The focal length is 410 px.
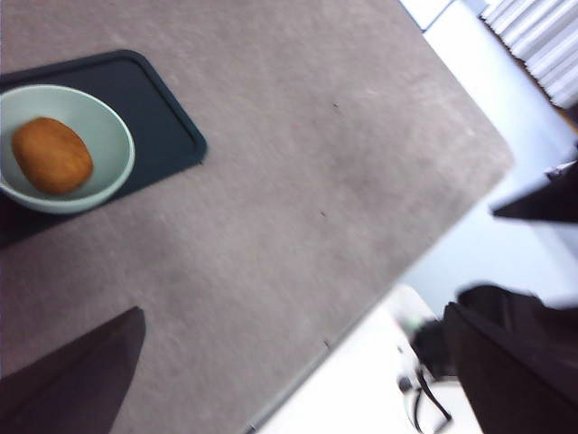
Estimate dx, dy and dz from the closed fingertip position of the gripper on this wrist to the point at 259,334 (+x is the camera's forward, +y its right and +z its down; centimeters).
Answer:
(29.9, -3.8, 9.1)

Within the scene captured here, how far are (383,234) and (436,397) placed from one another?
21.0 centimetres

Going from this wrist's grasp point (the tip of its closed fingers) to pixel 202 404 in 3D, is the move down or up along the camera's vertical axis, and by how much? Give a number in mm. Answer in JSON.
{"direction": "down", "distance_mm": 139}

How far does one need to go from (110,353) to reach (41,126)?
0.339 meters

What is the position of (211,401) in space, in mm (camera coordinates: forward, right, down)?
(375, -77, 168)

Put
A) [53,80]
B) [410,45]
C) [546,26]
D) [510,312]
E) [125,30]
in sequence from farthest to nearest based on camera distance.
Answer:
[546,26] > [410,45] > [125,30] > [53,80] > [510,312]

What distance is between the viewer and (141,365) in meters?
0.361

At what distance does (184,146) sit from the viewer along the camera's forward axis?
1.561 feet

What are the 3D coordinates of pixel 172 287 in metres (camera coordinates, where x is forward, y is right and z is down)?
(0.402, -0.121, 0.069)

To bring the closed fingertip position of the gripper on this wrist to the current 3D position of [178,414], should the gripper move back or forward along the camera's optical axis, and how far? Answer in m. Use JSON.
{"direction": "forward", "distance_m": 0.235}

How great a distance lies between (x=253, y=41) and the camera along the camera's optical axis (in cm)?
61.2

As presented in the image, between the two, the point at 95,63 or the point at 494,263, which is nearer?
the point at 95,63

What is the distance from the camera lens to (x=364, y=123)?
65.2 cm

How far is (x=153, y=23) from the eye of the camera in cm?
53.7

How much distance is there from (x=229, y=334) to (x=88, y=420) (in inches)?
12.67

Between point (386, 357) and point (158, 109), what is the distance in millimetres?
392

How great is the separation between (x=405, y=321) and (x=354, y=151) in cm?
25.4

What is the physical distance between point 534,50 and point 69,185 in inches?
133.85

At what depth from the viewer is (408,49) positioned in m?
0.813

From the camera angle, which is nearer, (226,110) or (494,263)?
(226,110)

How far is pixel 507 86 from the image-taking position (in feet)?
9.021

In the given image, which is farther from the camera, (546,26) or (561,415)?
(546,26)

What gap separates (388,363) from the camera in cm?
47.6

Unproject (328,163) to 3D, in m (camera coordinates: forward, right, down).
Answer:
(0.576, 0.045, -0.077)

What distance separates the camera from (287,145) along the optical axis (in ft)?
1.823

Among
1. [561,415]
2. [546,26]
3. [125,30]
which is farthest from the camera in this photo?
[546,26]

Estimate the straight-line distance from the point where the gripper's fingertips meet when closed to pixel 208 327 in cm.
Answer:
30.2
